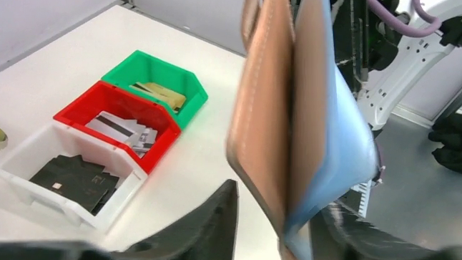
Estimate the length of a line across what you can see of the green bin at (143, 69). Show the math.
Physical span ≈ 18.4 cm
Edges: (123, 61), (199, 108)
Apparent span = √((199 − 123)² + (108 − 61)²) = 89 px
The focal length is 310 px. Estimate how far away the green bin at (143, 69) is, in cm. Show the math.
Distance from the camera = focal length × physical span ÷ apparent span = 310 × 18.4 ÷ 89 = 64.1 cm
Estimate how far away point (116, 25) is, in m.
0.839
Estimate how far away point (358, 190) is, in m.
0.683
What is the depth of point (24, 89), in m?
0.638
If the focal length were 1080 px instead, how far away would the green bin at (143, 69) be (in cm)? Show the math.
Distance from the camera = focal length × physical span ÷ apparent span = 1080 × 18.4 ÷ 89 = 223.3 cm
